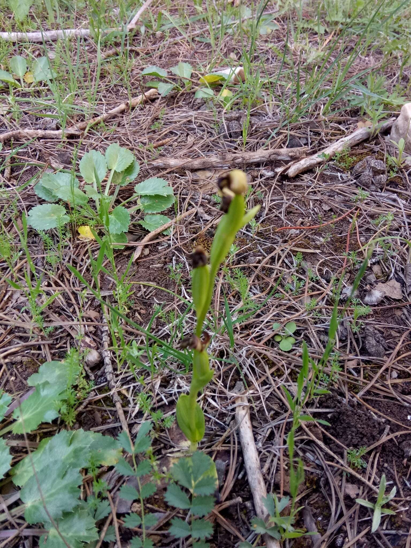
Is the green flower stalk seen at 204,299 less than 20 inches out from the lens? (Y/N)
Y.

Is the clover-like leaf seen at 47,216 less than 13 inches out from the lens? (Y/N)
N.

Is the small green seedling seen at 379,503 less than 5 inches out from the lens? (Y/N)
N.

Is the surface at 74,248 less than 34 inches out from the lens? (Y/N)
Y.

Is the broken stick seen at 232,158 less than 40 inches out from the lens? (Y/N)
Y.

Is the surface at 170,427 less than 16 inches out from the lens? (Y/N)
Y.

